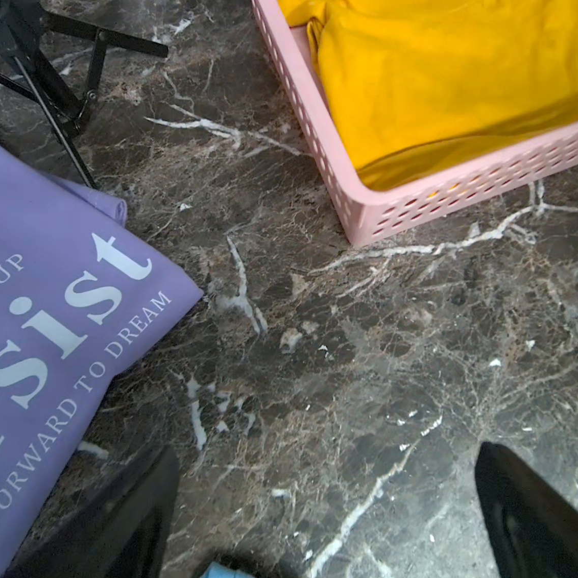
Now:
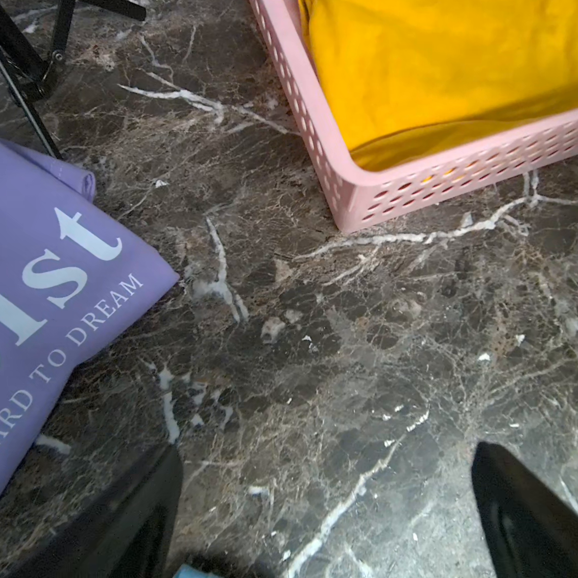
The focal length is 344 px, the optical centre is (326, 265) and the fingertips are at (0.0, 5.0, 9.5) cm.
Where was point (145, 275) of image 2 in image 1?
[173, 292]
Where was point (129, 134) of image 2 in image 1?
[155, 162]
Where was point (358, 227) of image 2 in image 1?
[369, 241]
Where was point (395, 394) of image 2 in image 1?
[409, 400]
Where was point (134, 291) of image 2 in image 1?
[163, 307]
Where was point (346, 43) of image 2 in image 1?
[353, 69]
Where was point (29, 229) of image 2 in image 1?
[70, 253]
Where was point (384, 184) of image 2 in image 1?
[390, 202]
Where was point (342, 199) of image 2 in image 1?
[352, 216]
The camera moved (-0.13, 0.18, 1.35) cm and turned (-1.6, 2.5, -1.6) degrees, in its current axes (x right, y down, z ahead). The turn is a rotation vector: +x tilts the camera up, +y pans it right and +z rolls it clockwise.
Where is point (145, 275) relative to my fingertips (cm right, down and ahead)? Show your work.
Same point in image 1: (173, 292)
Lens distortion: small
With the camera's turn undone = (173, 292) rotated by (1.6, -2.5, 1.6) degrees = (154, 278)
Parallax in x = 154 - 145 = 9 px, too small to triangulate
Depth by eye ≈ 20.2 cm
Right of the camera = (x - centre x) * depth / focal length = (145 - 326) * 20.2 / 344 = -10.6 cm
Down from the camera = (y - centre y) * depth / focal length = (275 - 265) * 20.2 / 344 = 0.6 cm
Offset = (right, down, depth) - fingertips = (-10.6, 0.6, 20.2) - (0.0, 5.0, 9.5) = (-10.6, -4.4, 10.7) cm
Is that point where the fingertips would close? no
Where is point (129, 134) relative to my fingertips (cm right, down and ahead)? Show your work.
Same point in image 1: (155, 162)
Lens distortion: small, but non-square pixels can throw off triangulation
Depth by eye ≈ 24.7 cm
Right of the camera ≈ -14.1 cm
Down from the camera ≈ -8.8 cm
Offset = (right, down, depth) - fingertips = (-14.1, -8.8, 24.7) - (0.0, 5.0, 9.5) = (-14.1, -13.8, 15.2) cm
Is that point where the fingertips would close? no
